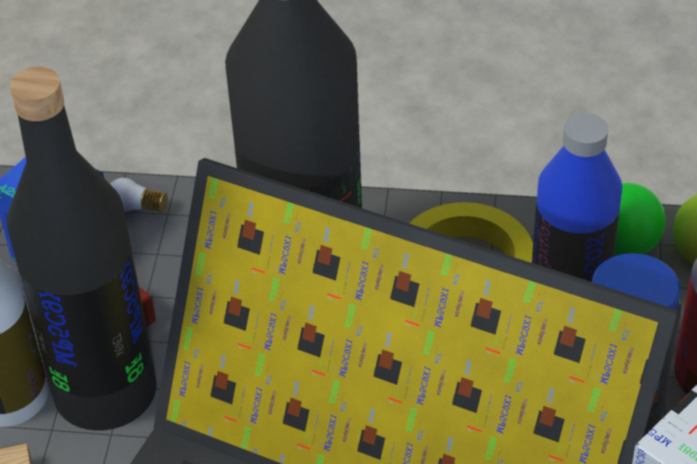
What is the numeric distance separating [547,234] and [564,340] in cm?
15.4

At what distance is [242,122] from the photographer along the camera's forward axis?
1.091 m

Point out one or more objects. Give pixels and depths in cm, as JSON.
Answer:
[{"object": "bottle", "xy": [77, 268], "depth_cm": 104.5}]

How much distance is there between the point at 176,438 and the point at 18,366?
121 millimetres

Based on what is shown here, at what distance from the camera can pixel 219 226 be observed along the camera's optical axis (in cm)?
109.6

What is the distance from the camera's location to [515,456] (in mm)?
1053

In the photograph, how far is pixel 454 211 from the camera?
1276mm

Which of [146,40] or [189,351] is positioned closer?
[189,351]

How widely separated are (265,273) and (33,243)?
6.16 inches

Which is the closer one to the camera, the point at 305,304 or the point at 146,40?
the point at 305,304

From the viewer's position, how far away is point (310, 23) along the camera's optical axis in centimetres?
104.6

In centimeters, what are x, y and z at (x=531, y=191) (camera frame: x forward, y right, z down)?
(254.7, 28.6, -6.3)

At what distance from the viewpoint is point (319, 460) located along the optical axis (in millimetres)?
1111

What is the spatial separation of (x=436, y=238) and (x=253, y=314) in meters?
0.146

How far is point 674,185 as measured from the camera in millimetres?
2547

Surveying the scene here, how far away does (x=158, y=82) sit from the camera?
2.747 m

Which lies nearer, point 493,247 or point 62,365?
point 62,365

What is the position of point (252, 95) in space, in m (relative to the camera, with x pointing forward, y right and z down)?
(1.064, -0.063, -0.089)
